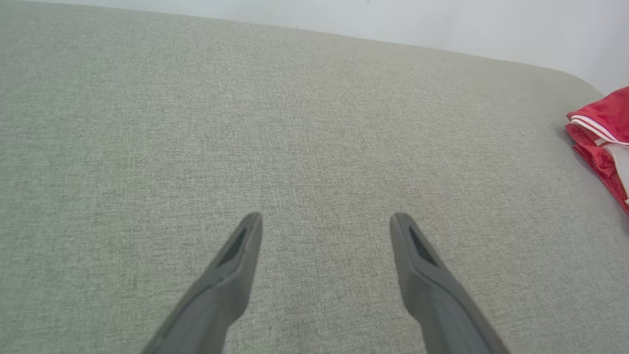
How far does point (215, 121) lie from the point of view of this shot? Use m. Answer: 0.229
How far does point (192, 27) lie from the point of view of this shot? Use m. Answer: 0.332
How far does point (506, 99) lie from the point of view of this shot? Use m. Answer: 0.378
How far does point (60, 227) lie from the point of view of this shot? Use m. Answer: 0.159
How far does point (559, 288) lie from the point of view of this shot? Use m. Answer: 0.213
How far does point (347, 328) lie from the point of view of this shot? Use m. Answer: 0.162
